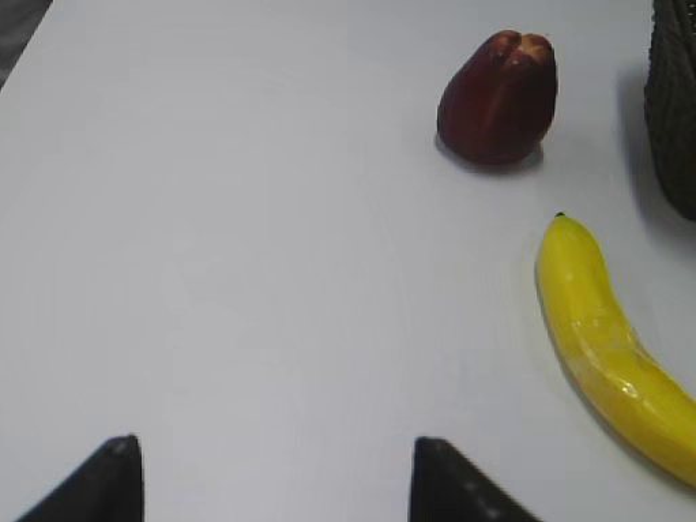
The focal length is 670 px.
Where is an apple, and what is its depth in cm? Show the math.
Location: (499, 97)
Edges: (455, 74), (550, 121)
Size in pixels = sqrt((550 - 455)^2 + (121 - 74)^2) = 106 px
Real size: about 6.2 cm
Distance from the camera = focal length * real size / size in pixels = 670 * 6.2 / 106 = 39.2 cm
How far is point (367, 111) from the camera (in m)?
0.454
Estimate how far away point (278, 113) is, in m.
0.451
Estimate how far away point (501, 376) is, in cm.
32.9
